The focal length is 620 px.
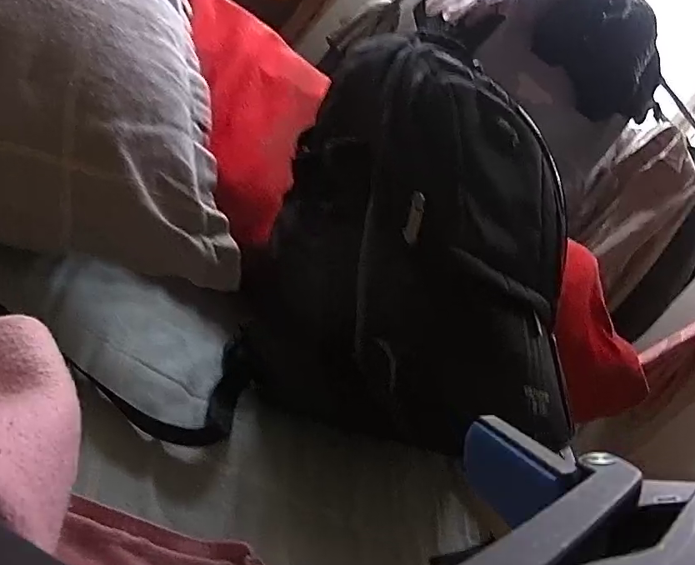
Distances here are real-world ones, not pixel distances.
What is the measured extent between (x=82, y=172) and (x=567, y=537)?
0.436m

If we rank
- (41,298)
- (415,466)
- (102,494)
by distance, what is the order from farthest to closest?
(415,466)
(41,298)
(102,494)

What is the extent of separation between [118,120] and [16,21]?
0.123 m

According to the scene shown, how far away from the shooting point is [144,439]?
1.368 feet

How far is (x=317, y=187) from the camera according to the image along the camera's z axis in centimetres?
52.6

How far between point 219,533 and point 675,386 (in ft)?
6.353

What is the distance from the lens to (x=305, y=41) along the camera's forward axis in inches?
68.83

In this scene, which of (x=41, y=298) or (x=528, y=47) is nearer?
(x=41, y=298)

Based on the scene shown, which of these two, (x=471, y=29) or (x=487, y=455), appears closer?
(x=487, y=455)

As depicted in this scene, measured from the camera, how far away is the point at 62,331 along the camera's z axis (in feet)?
1.412

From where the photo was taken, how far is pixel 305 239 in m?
0.507

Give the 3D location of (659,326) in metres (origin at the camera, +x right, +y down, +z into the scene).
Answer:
(1.148, 0.159, 2.067)

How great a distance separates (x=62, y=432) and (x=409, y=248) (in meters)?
0.386

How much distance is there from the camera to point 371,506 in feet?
1.745

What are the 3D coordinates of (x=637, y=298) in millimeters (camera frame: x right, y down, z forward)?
(946, 54, 1867)

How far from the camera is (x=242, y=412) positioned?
513 mm

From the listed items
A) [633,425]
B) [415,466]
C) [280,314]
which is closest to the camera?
[280,314]

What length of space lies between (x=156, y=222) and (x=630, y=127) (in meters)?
1.856

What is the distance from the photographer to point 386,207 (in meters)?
0.493

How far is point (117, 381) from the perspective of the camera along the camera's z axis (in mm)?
437

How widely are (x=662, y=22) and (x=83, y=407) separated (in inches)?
108.15

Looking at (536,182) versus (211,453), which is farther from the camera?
(536,182)

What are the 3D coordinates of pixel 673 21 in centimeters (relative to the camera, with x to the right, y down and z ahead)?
(147.2, -112.1, 229.0)
